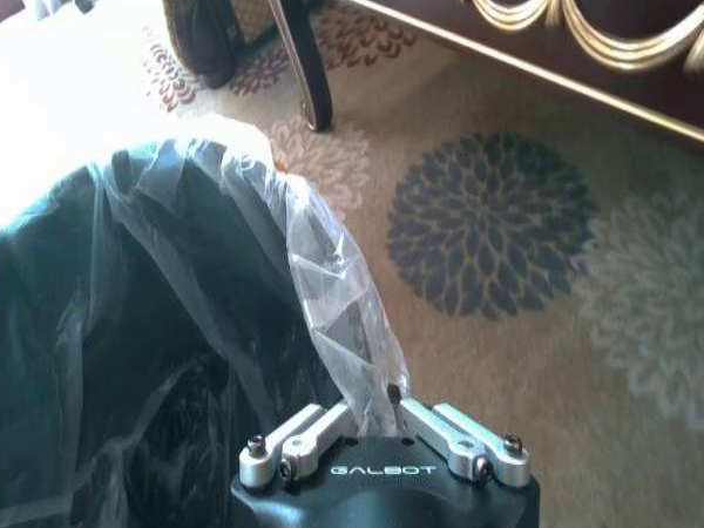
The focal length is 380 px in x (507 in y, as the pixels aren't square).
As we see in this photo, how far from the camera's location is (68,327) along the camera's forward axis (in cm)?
18.5

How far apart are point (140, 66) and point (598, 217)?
1.675 m

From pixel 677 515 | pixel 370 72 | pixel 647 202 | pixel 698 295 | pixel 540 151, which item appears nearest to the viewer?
pixel 677 515

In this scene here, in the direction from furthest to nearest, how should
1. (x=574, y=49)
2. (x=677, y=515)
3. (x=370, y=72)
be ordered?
(x=370, y=72)
(x=677, y=515)
(x=574, y=49)

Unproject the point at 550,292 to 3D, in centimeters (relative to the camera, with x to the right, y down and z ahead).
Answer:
(30.7, 3.4, 59.1)

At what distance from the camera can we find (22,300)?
0.172 metres

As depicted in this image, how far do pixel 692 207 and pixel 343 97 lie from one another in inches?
29.85

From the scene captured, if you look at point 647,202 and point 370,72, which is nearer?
point 647,202

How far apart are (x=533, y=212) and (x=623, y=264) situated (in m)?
0.150

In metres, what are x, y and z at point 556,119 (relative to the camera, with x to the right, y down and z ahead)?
(0.416, -0.220, 0.781)

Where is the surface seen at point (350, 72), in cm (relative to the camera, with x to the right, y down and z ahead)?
(-0.6, -40.9, 109.9)

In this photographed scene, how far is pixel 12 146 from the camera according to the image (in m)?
1.492

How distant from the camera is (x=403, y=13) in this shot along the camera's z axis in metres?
0.505

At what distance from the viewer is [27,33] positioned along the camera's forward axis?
7.765 ft

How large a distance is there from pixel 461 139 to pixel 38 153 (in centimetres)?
150.3

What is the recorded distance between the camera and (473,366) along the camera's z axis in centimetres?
56.3

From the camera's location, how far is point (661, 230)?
0.595m

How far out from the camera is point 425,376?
0.576 meters

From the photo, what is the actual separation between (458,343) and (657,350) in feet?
0.843

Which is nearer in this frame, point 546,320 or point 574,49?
point 574,49

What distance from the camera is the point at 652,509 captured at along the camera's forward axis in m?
0.426

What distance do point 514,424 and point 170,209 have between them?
47.6cm
